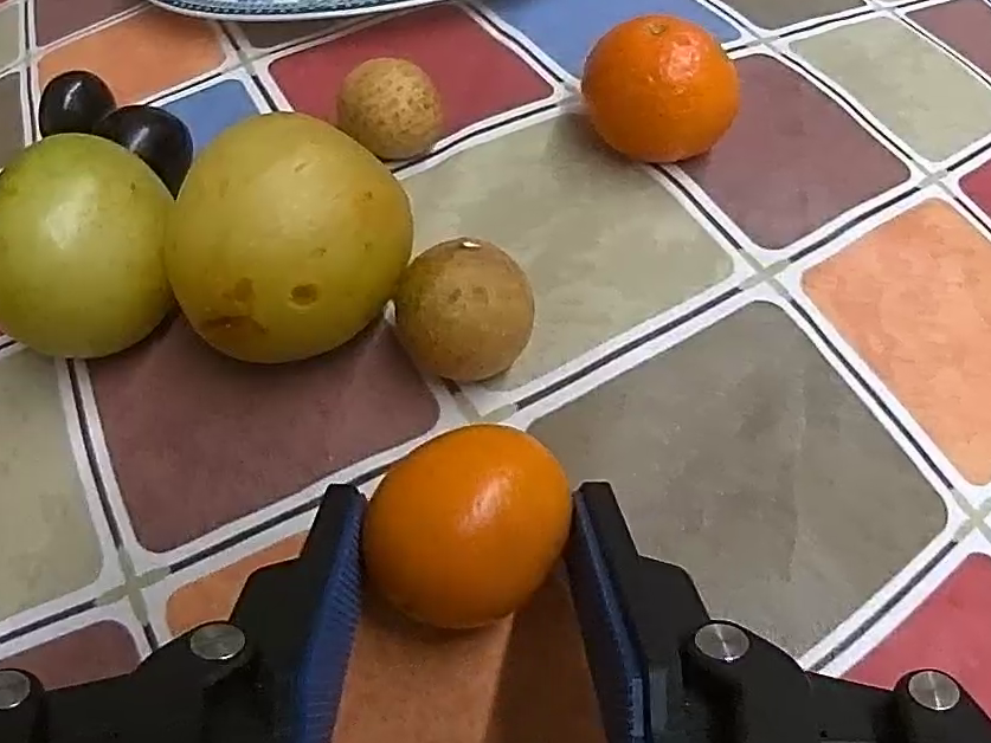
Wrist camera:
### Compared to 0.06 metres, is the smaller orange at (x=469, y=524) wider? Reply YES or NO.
NO

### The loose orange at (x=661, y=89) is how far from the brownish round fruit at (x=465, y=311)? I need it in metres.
0.075

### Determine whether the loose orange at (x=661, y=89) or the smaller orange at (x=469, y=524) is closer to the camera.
smaller orange

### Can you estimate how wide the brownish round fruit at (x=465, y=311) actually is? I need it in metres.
0.026

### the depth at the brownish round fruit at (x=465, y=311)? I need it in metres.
0.132

